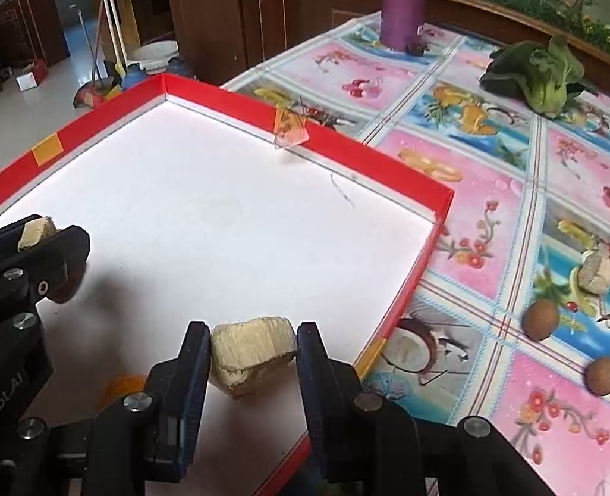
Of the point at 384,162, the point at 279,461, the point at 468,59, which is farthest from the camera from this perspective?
the point at 468,59

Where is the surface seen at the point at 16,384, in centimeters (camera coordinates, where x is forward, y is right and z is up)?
(6.2, -6.6, -3.4)

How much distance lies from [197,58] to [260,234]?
1.59 metres

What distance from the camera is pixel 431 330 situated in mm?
178

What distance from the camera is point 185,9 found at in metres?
1.28

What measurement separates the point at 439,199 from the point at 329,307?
9.6 cm

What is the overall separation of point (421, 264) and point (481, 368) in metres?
0.06

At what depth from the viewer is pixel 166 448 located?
0.07 metres

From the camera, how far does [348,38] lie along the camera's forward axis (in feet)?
1.43

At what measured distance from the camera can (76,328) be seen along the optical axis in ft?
0.51

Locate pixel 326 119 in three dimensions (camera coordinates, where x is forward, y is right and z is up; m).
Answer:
(0.305, 0.021, 0.111)

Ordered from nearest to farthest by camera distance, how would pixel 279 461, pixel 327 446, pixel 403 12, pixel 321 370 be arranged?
pixel 327 446 < pixel 321 370 < pixel 279 461 < pixel 403 12

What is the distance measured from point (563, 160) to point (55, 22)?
375.6 cm

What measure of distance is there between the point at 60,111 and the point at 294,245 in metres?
2.39

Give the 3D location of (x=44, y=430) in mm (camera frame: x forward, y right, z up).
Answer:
(58, -55, -41)

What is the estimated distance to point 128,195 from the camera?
218mm

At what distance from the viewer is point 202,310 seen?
0.17 m

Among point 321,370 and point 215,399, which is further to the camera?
point 215,399

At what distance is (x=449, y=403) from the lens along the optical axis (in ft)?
0.50

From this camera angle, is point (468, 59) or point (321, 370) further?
point (468, 59)

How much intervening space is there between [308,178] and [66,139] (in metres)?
0.19

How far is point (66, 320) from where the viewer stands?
0.16 m
